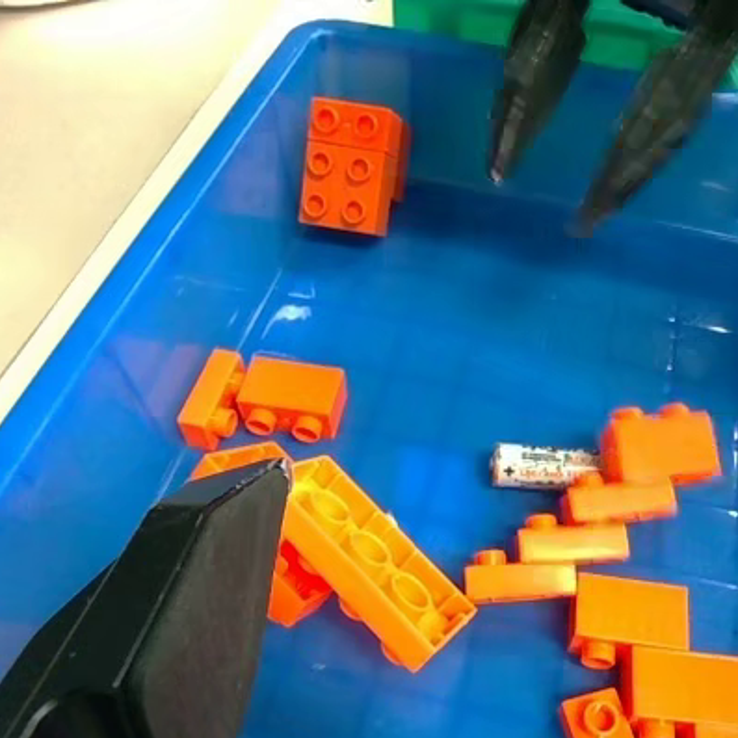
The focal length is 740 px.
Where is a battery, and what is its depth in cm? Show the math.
Pixel: (517, 465)
Endpoints: (491, 466), (599, 466)
Size in the image = 599 − 491 = 108 px
Actual size ≈ 3.2 cm
Distance = focal length × actual size / size in the image = 740 × 3.2 / 108 = 21.9 cm
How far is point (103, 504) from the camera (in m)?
0.193
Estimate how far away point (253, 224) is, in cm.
24.8
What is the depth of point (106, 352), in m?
0.184
